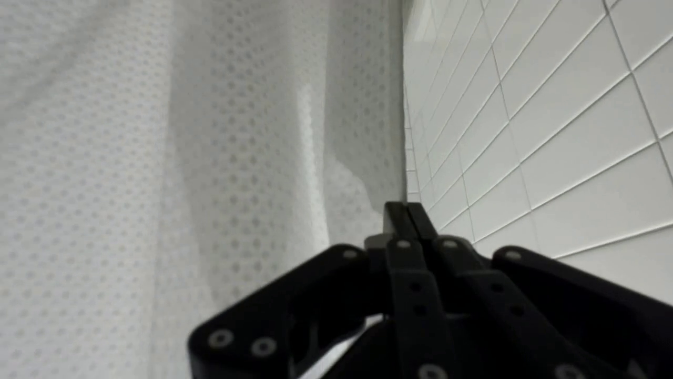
Could you estimate how much farther point column 562, row 100 is from the camera than point column 203, row 348? Roughly is fine.
roughly 406 mm
Estimate how far point column 460, row 260 lies from point column 530, row 22 in the physical scene. Roughly is fine.
roughly 554 mm
Estimate the distance from the camera to point column 530, row 22. Roughly is fine.
roughly 547 mm
